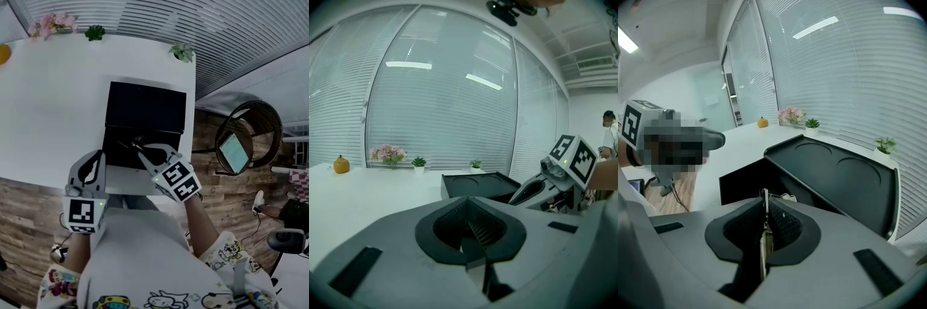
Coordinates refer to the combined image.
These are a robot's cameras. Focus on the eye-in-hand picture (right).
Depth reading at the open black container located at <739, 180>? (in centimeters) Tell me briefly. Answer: Approximately 19.7 centimeters.
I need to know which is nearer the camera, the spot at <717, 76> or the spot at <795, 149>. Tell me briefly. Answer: The spot at <795, 149> is nearer the lens.
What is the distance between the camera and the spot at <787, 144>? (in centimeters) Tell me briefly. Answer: Its depth is about 23.9 centimeters.
